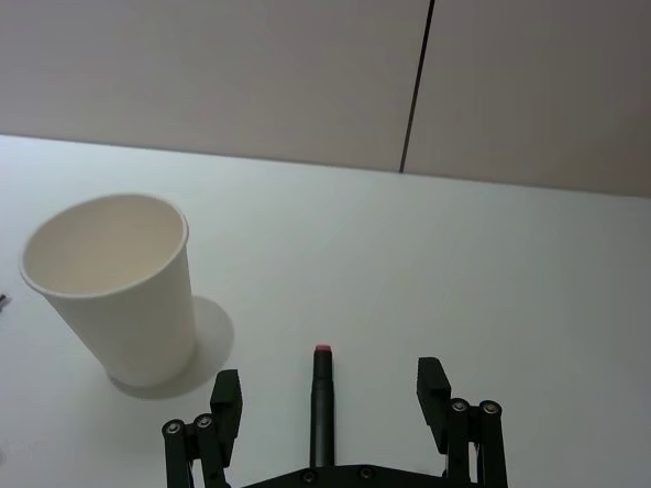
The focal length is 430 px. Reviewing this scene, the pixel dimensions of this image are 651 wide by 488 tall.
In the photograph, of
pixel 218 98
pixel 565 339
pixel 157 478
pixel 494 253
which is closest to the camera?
pixel 157 478

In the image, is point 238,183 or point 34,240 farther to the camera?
point 238,183

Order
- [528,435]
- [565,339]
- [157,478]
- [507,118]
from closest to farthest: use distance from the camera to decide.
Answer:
[157,478] → [528,435] → [565,339] → [507,118]

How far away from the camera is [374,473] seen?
0.366 ft

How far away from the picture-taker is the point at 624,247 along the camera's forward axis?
16.40 inches

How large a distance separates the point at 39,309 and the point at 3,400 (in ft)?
0.259

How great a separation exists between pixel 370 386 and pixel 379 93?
0.290m

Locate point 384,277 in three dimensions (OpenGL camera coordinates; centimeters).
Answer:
(5.2, -3.0, -38.7)

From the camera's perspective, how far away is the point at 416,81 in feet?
1.428

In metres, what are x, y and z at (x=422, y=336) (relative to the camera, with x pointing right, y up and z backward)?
(0.077, -0.074, -0.344)

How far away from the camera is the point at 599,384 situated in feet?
1.040

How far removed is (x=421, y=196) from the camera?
1.527 feet

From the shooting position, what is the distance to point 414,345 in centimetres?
33.8

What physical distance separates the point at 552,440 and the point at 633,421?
0.062 metres

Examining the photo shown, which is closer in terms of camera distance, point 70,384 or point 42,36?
point 70,384

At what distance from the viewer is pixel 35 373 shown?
31.5 cm

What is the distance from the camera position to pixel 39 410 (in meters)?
0.295

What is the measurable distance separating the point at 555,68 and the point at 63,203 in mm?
506

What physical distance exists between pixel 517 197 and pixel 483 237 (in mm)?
80

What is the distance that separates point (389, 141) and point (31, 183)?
40.1cm

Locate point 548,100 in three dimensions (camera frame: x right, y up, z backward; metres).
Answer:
(0.217, 0.140, -0.423)

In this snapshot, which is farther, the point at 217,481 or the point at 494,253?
the point at 494,253

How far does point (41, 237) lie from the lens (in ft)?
0.805
